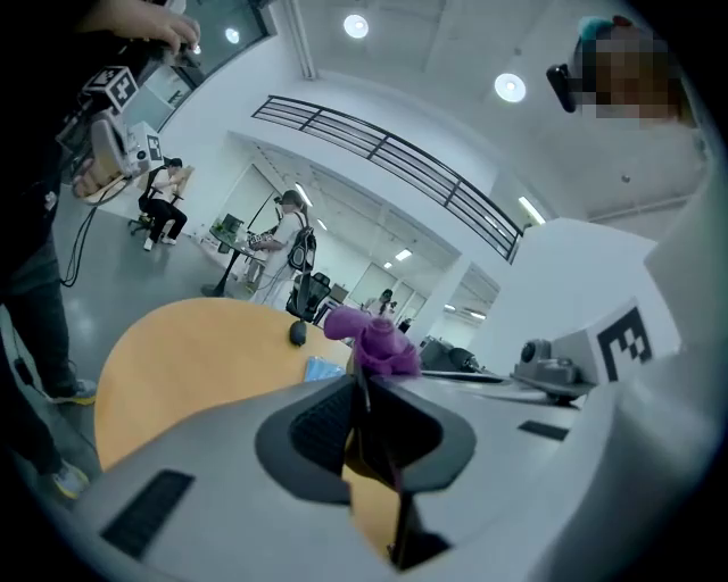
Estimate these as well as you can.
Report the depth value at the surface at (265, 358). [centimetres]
46.5 cm
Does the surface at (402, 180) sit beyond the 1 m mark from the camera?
Yes
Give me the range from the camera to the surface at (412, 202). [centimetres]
233.2 cm
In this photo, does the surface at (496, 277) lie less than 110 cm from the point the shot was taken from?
No
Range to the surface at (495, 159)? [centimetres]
248.7 cm
